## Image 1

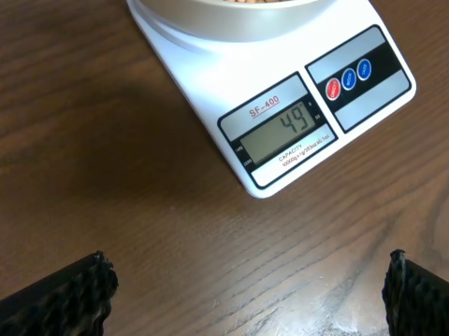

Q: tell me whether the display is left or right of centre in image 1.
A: Right
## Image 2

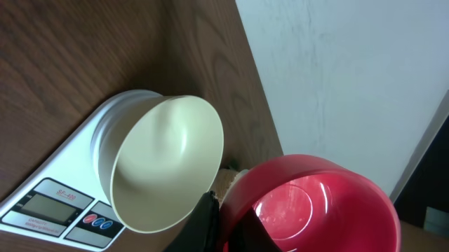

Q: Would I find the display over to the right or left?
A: Left
